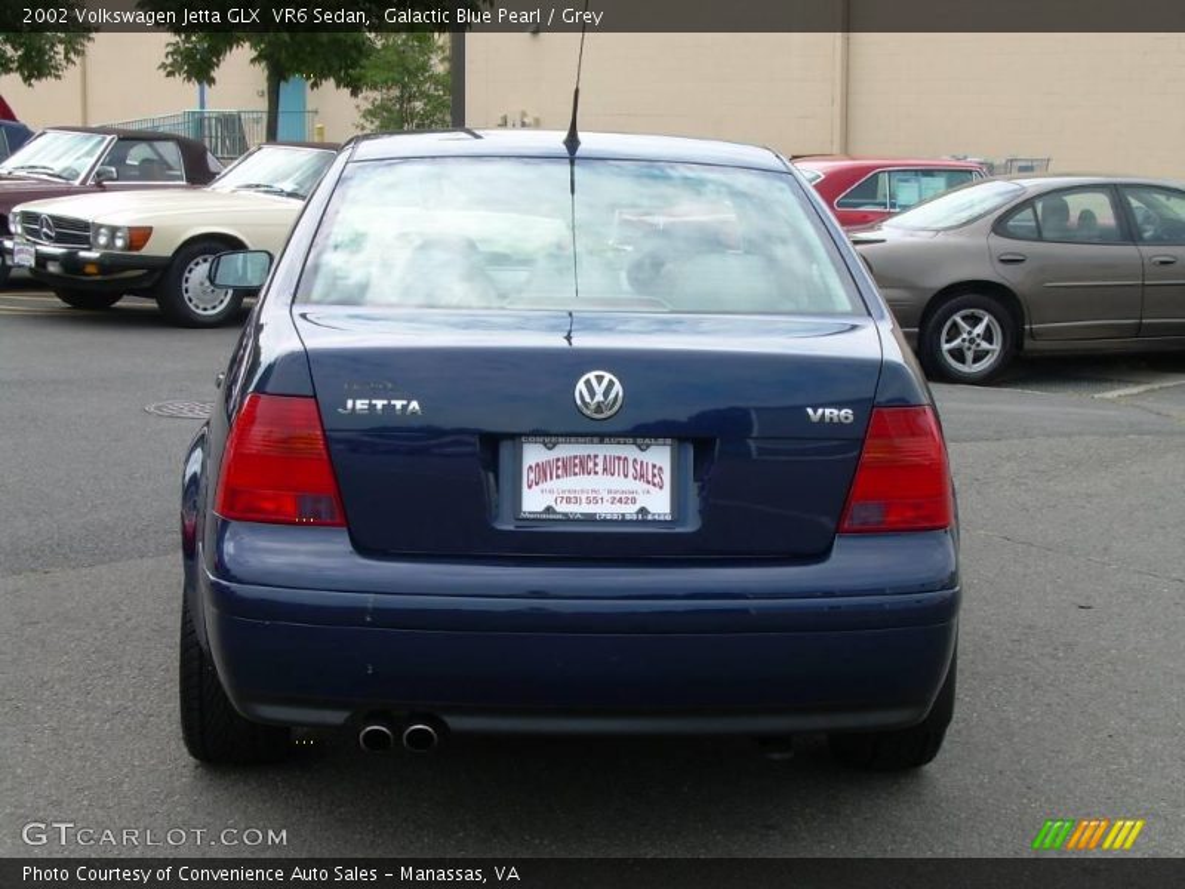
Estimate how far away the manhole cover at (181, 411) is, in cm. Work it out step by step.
Edges: (144, 408), (209, 411)
Actual size ≈ 36.5 cm
Apparent size = √((209 − 144)² + (411 − 408)²) = 65 px
Focal length ≈ 1740 px
Distance from the camera = focal length × actual size ÷ apparent size = 1740 × 36.5 ÷ 65 = 977.1 cm
